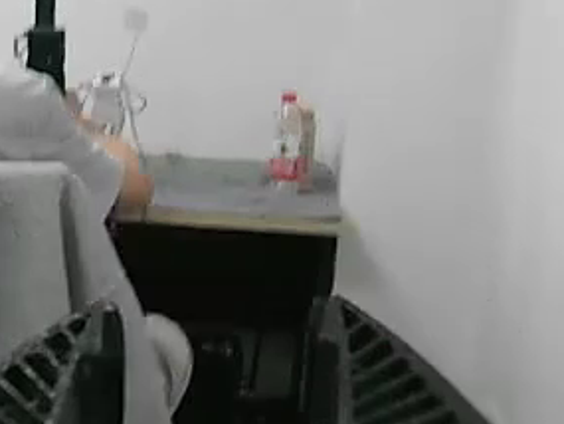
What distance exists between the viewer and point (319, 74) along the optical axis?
205.8cm

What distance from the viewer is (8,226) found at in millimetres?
739

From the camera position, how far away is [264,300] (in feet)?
5.806

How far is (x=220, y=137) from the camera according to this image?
207.7 cm

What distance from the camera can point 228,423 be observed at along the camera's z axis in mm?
1754

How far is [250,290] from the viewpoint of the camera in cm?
176.7

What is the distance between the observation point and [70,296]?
748 millimetres

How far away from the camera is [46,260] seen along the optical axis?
2.460ft
